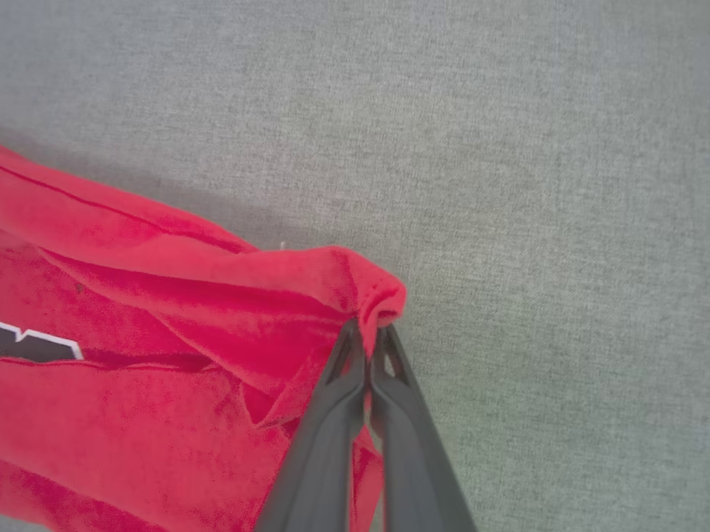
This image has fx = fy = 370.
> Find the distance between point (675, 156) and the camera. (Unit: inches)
From the lens, point (675, 156) is about 6.2 in away.
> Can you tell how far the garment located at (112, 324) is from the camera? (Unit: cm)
In camera coordinates, the garment located at (112, 324) has a depth of 16.5 cm.
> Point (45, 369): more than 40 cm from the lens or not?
no
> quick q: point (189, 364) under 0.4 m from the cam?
yes
